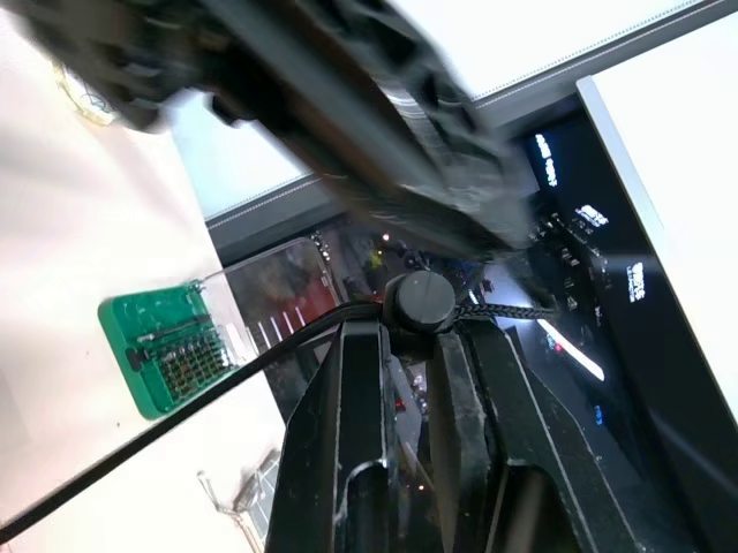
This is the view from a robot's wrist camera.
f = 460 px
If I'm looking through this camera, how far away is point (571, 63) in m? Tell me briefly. The depth is 0.675 m.
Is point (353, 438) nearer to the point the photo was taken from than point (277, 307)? yes
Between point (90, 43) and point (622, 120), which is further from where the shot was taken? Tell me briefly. Point (622, 120) is more distant.
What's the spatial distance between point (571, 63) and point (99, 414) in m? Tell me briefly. About 0.739 m apart.
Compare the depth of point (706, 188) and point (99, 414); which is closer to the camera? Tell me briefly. Point (99, 414) is in front.
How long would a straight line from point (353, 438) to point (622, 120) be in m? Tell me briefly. Just about 0.770 m.
